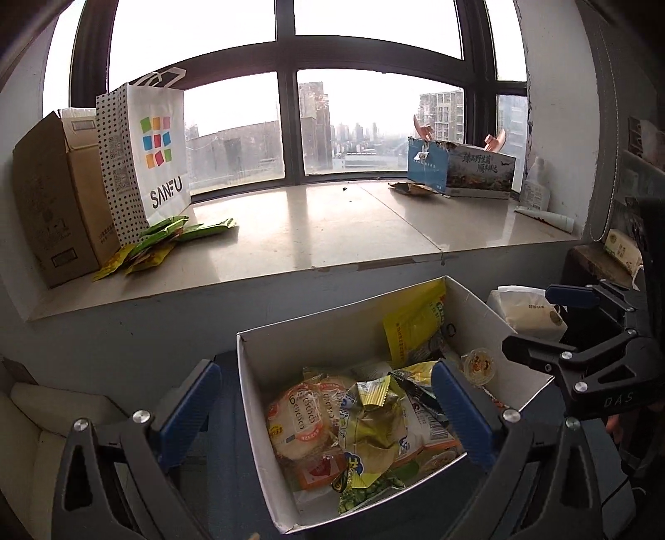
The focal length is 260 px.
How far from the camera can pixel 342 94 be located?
0.67 m

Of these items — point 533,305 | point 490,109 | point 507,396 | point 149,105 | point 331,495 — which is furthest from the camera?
point 490,109

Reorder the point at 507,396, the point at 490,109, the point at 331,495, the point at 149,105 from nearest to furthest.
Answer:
the point at 331,495
the point at 507,396
the point at 149,105
the point at 490,109

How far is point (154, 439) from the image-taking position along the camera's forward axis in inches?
2.25

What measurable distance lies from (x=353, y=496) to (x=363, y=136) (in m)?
0.93

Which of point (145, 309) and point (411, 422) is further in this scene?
point (145, 309)

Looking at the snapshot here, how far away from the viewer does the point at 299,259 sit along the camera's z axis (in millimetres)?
369

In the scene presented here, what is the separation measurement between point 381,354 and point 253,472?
0.778 ft

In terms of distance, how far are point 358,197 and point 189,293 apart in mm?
473

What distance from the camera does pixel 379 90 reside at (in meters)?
0.67

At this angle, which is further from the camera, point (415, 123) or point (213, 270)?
point (415, 123)

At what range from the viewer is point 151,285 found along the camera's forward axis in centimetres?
33.3

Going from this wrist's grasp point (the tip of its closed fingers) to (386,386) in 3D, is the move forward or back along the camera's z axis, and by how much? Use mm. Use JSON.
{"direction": "forward", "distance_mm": 59}

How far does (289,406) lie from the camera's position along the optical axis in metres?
0.24

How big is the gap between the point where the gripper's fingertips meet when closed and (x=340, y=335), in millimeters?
181

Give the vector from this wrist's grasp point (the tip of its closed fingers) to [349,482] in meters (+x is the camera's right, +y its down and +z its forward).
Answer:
(0.017, 0.123, 0.032)

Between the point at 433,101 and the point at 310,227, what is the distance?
2.514 feet

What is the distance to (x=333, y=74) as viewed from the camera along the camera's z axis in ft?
2.04

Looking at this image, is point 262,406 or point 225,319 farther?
point 225,319

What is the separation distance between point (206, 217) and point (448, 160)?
0.66 meters

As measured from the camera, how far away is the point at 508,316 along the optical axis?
313 mm

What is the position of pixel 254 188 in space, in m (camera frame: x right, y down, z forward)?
(-0.246, -0.331, 0.784)

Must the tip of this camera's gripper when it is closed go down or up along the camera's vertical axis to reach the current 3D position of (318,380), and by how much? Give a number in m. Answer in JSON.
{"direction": "down", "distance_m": 0.062}

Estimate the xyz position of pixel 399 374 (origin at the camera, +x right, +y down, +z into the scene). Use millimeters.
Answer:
(79, 97, 267)

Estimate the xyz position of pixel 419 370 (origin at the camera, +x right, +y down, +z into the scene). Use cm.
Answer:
(9.8, 8.9, 25.5)

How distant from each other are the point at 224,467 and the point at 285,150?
2.709 ft

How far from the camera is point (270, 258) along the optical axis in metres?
0.38
